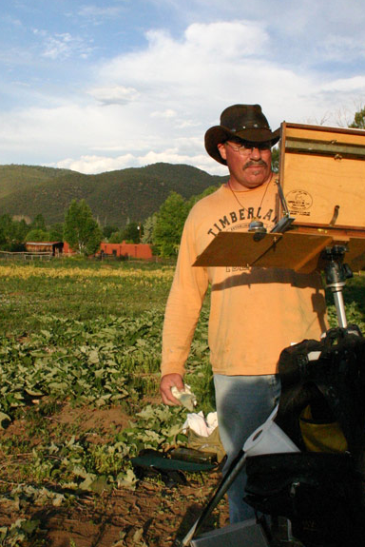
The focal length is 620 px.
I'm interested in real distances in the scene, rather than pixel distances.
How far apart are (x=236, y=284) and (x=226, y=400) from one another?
22.0 inches

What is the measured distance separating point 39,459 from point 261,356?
9.02 ft

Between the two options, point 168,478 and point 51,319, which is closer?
point 168,478

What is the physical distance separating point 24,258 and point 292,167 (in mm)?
67683

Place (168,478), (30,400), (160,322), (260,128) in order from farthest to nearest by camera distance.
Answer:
(160,322)
(30,400)
(168,478)
(260,128)

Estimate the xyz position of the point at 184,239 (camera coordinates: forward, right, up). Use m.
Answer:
(3.18, 0.01, 0.17)

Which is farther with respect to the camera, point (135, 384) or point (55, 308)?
point (55, 308)

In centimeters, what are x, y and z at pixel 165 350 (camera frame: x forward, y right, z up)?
(319, -9, -40)

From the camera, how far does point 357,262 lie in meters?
2.44

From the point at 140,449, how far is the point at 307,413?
3.35 meters

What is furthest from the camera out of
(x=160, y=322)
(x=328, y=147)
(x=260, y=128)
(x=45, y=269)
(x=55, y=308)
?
(x=45, y=269)

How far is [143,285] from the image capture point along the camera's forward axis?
32365mm

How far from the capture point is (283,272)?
9.45 ft

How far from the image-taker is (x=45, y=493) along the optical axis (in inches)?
165

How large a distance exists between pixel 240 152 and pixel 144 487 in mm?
2777

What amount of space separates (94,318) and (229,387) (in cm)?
1336

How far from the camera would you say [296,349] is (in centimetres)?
224

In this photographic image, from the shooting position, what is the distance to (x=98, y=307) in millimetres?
18612

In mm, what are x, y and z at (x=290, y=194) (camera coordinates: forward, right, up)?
(2280, 390, 285)

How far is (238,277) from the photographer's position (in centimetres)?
294

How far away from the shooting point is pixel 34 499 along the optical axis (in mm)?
4205

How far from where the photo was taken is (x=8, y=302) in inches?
807

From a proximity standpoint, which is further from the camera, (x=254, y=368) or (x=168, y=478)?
(x=168, y=478)
